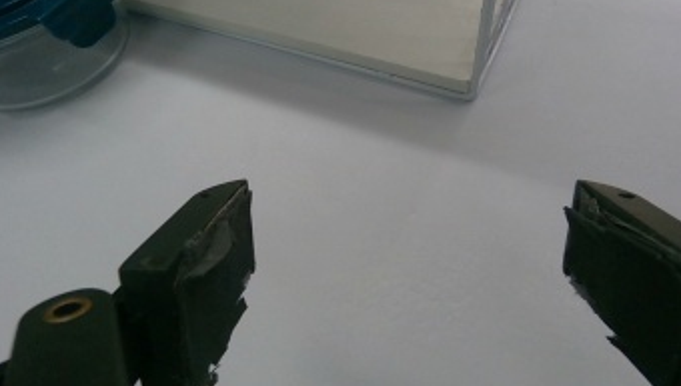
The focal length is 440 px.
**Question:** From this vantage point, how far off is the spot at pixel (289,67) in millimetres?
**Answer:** 299 millimetres

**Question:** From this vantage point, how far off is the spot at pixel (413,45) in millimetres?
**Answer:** 275 millimetres

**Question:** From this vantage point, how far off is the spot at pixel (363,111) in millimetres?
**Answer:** 269 millimetres

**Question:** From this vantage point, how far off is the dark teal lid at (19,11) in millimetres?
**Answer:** 251 millimetres

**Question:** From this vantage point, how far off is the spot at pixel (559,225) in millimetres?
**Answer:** 214 millimetres

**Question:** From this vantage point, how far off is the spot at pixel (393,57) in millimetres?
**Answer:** 271 millimetres

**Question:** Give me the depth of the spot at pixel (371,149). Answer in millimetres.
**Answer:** 253 millimetres

